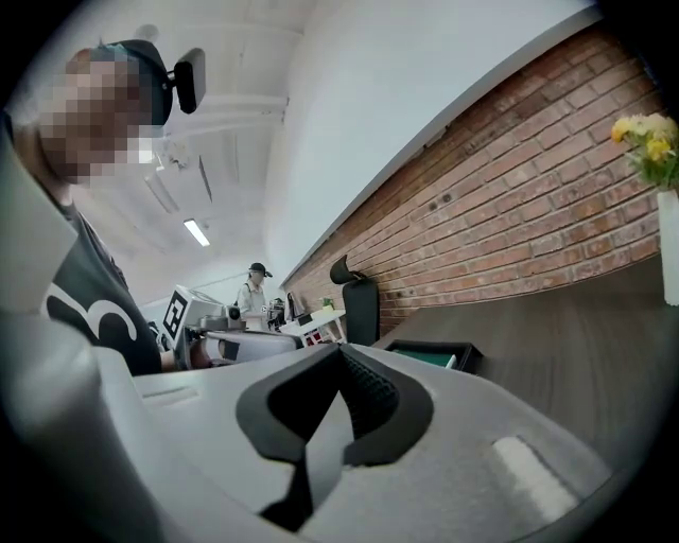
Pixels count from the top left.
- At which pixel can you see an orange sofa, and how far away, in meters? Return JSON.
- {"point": null, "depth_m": null}
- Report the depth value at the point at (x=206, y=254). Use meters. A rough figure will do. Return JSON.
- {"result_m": 3.3}
